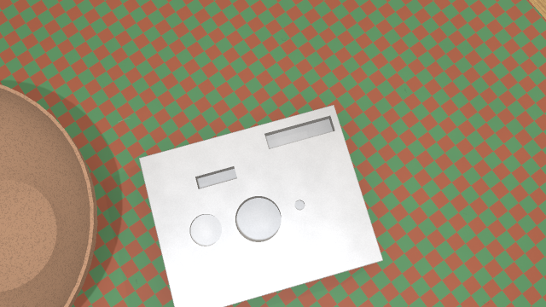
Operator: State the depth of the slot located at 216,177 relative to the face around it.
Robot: approx. 10 mm
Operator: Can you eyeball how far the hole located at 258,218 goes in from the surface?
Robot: approx. 12 mm
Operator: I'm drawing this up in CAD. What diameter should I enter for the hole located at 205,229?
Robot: approx. 23 mm
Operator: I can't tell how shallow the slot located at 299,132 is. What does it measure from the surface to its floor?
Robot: approx. 10 mm
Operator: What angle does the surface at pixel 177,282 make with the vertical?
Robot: approx. 90°
